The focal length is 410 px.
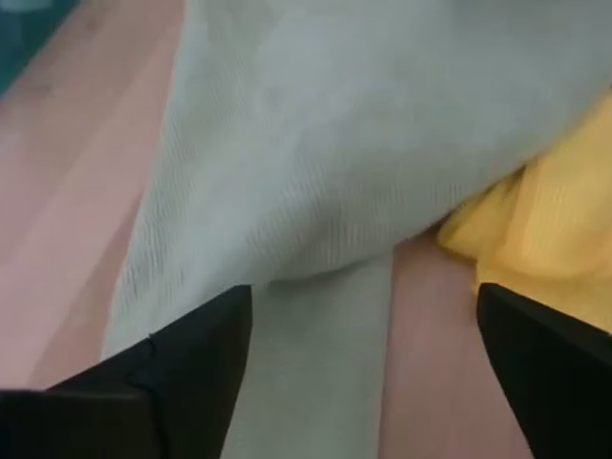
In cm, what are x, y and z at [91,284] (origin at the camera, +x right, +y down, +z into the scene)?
(-9.6, 2.5, 19.0)

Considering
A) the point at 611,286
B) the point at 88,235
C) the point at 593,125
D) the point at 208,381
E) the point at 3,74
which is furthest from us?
the point at 3,74

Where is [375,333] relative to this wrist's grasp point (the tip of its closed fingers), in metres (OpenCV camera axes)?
(0.009, 0.017, 0.038)

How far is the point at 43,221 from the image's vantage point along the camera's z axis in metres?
0.210

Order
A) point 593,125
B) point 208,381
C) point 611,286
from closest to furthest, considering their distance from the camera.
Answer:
point 208,381
point 611,286
point 593,125

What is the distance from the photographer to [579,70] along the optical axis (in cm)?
14.8

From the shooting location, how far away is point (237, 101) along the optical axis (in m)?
0.196

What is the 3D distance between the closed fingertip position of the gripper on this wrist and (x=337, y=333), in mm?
44

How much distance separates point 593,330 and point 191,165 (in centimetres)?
16.2

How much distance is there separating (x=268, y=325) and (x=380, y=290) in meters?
0.043

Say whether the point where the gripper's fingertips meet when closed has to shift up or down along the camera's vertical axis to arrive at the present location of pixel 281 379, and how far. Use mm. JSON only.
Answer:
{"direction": "down", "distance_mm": 34}

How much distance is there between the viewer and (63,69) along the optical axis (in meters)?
0.254

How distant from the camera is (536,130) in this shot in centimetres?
14.3

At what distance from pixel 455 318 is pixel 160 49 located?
0.216m

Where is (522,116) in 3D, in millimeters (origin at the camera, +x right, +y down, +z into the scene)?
(77, -40, 143)

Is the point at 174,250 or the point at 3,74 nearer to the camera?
the point at 174,250

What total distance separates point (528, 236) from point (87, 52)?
0.859ft

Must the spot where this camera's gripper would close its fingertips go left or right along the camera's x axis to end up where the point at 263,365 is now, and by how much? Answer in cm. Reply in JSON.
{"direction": "left", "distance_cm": 3.2}

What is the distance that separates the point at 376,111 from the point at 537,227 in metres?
0.068

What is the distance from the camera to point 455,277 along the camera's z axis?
15.4 centimetres

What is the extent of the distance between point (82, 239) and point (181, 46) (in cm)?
11.0

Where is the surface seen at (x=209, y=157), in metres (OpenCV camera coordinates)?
(-0.042, -0.032, 0.187)

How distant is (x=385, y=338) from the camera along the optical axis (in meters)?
0.148

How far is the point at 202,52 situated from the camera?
21.5cm

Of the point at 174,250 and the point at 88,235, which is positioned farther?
the point at 88,235

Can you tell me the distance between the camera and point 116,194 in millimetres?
207
